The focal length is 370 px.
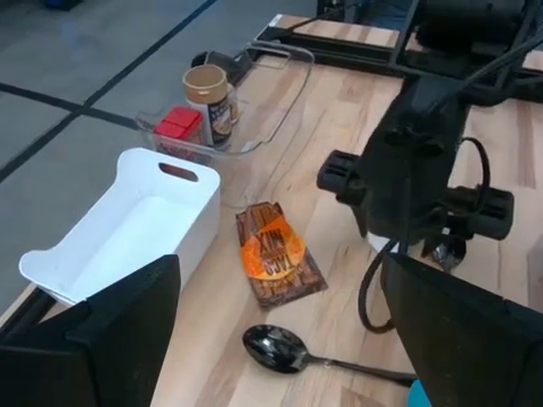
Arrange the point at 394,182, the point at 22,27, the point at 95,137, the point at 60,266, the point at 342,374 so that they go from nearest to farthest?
the point at 394,182, the point at 342,374, the point at 60,266, the point at 95,137, the point at 22,27

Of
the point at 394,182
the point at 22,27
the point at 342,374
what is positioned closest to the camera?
the point at 394,182

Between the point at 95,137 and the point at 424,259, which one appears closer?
the point at 424,259

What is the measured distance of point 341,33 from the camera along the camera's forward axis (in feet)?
2.65

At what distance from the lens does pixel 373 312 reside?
394 mm

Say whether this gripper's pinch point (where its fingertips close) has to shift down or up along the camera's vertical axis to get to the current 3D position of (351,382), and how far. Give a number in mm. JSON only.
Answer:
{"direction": "down", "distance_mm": 150}

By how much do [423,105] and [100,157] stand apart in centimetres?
194.4

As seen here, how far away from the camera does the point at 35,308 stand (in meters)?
0.39

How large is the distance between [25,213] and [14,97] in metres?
1.10

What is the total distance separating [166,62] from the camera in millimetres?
2522

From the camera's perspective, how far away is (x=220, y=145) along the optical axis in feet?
1.80

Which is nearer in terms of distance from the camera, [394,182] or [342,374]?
[394,182]

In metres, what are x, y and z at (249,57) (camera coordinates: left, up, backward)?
(0.045, 0.291, -0.726)

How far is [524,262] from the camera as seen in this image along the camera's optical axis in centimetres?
43.1

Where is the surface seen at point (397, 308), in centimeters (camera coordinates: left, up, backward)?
(-3.4, -2.8, -9.9)

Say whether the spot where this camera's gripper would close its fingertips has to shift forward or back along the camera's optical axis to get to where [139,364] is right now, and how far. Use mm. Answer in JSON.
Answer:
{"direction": "back", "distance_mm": 35}

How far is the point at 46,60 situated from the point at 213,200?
9.450 feet

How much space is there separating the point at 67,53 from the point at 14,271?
74.72 inches

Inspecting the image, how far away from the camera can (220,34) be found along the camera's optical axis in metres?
2.76

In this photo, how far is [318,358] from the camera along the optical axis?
360 mm

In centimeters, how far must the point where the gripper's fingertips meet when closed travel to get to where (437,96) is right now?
18.7

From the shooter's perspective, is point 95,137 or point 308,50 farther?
point 95,137

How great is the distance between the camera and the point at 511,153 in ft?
1.81

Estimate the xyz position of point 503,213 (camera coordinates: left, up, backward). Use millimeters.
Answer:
(-207, -9, -335)

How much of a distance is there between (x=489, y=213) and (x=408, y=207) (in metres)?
0.11

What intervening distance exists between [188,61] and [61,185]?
1.27 metres

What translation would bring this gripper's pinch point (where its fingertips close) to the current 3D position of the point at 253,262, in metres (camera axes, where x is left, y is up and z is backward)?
(0.026, -0.049, -0.317)
